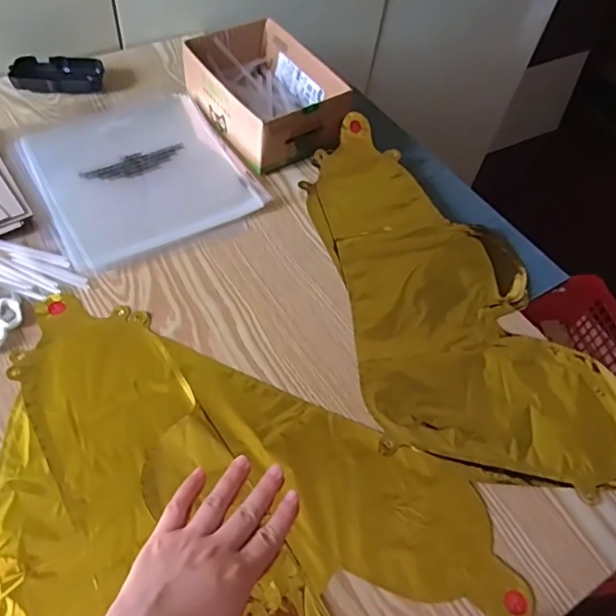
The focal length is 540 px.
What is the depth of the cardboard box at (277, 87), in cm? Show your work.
Opposite edges: (197, 36), (307, 158)
Physical size ≈ 19.4 cm
Size in the image = sqrt((307 - 197)^2 + (158 - 36)^2) = 164 px
Distance from the camera = focal length * physical size / size in the image = 540 * 19.4 / 164 = 63.9 cm
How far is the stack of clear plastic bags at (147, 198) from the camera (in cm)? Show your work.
Opposite edges: (57, 232), (245, 165)
Physical size ≈ 22.1 cm
Size in the image = sqrt((245 - 57)^2 + (232 - 165)^2) = 200 px
Distance from the camera = focal length * physical size / size in the image = 540 * 22.1 / 200 = 59.7 cm
